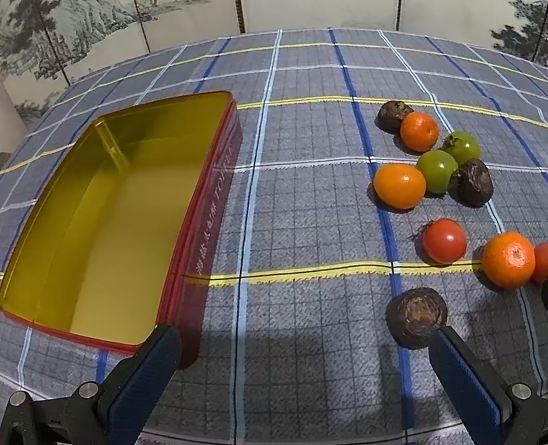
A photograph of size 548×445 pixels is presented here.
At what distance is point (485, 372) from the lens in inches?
2.40

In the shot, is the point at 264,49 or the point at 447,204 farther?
the point at 264,49

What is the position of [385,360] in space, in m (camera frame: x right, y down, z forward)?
(0.063, 0.079, 0.146)

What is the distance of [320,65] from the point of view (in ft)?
1.257

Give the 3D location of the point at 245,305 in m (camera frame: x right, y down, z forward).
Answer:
(-0.019, 0.052, 0.181)

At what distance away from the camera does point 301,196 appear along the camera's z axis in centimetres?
22.9

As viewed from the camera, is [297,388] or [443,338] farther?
[297,388]

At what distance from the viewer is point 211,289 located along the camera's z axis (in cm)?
19.0

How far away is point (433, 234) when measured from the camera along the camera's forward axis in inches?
6.64

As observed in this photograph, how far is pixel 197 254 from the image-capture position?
0.175 m

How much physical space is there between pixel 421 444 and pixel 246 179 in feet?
0.762

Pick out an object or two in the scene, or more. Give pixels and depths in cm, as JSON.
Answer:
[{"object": "dark wrinkled fruit", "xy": [416, 318], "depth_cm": 14.3}]

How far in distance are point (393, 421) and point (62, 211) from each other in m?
0.317

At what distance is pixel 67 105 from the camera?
1.576ft

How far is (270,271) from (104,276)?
0.453ft

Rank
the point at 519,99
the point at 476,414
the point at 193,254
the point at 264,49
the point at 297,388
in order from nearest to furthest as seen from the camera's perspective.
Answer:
the point at 476,414 → the point at 297,388 → the point at 193,254 → the point at 519,99 → the point at 264,49

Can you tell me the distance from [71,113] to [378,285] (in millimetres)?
589

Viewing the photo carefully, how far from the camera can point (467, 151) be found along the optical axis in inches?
8.14
